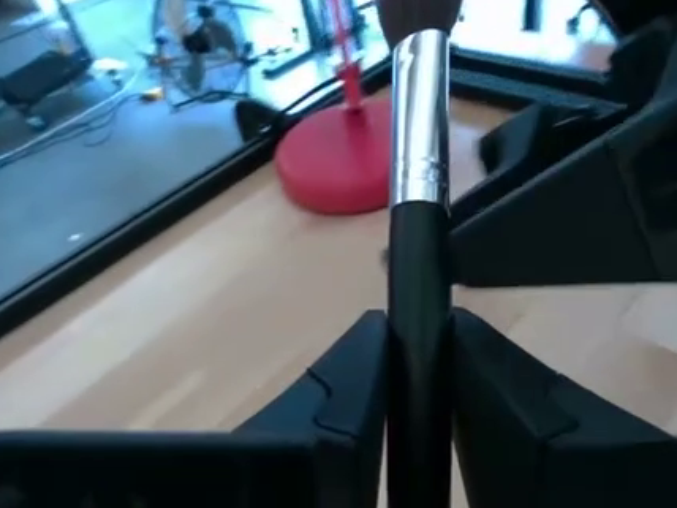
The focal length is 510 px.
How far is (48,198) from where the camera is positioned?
221.1 cm

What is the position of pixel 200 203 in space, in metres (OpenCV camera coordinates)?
(-0.125, -0.046, 0.470)

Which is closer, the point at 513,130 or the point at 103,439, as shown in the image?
the point at 103,439

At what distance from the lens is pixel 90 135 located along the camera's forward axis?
8.619ft

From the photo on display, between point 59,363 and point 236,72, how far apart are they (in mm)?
2535

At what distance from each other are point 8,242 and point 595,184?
2.312 m

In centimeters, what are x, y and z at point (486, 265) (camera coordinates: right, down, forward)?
(3.0, 0.2, 10.4)

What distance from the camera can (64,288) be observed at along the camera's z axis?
409mm

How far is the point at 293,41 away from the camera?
121.00 inches

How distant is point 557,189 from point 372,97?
0.489m

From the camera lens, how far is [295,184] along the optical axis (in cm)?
43.2

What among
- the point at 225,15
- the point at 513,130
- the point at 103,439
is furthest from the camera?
the point at 225,15

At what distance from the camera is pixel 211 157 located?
2.257 metres

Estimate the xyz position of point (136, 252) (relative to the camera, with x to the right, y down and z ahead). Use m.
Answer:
(-0.169, -0.001, 0.437)

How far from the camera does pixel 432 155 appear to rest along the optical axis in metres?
0.107

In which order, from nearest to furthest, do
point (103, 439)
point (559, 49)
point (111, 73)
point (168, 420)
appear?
point (103, 439) → point (168, 420) → point (559, 49) → point (111, 73)

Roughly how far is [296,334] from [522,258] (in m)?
0.250

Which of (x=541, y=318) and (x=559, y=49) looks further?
(x=559, y=49)

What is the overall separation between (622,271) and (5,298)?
1.411 ft

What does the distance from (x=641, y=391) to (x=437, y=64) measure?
0.236 meters

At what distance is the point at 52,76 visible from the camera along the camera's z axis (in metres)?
2.784

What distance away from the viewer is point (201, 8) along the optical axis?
103.64 inches

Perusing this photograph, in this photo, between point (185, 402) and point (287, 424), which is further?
point (185, 402)
